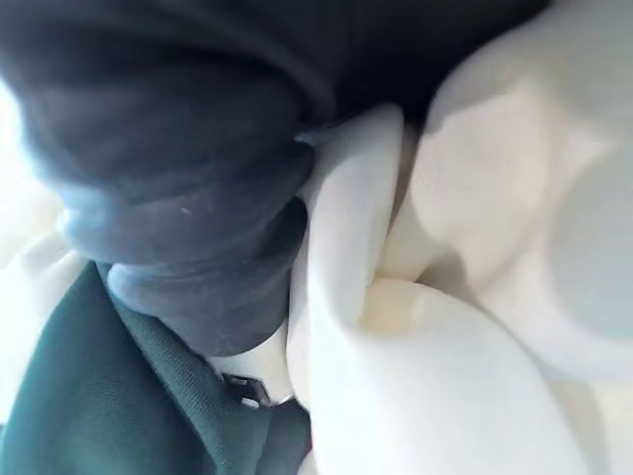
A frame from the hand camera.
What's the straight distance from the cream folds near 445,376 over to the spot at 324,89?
approximately 6.3 cm

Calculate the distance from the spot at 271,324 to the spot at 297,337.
approximately 0.8 cm

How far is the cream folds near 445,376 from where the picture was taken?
approximately 6.1 cm

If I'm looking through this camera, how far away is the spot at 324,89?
approximately 6.1 cm

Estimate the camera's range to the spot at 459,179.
approximately 6.7 cm

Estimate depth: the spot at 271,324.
approximately 7.5 cm

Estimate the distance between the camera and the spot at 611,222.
approximately 6.0 cm

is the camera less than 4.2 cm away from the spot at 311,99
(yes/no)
no

